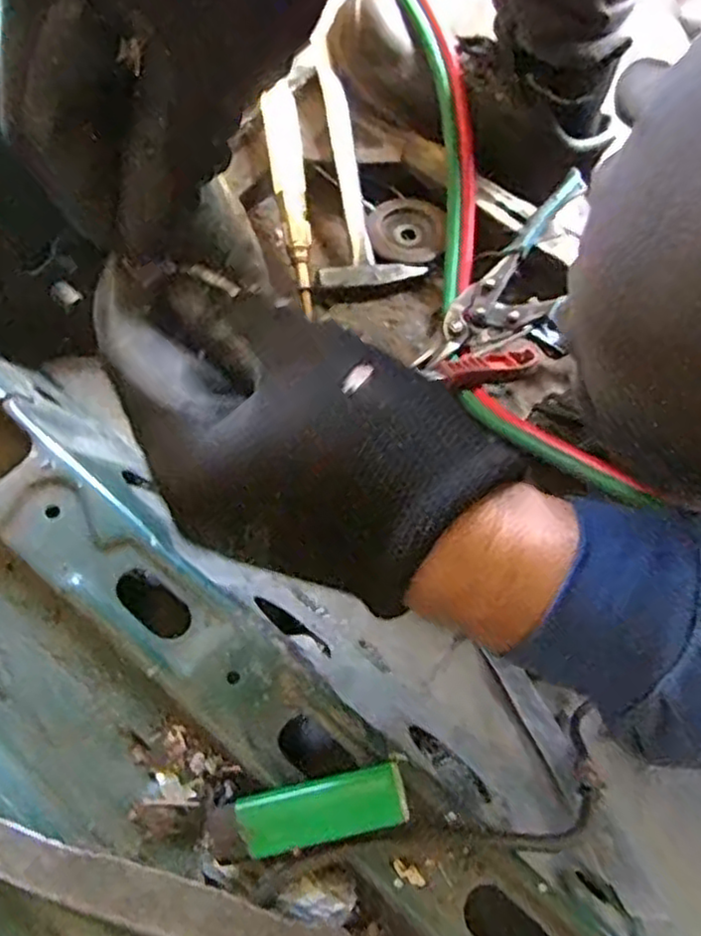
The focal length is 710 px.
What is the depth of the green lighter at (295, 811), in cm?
28.6
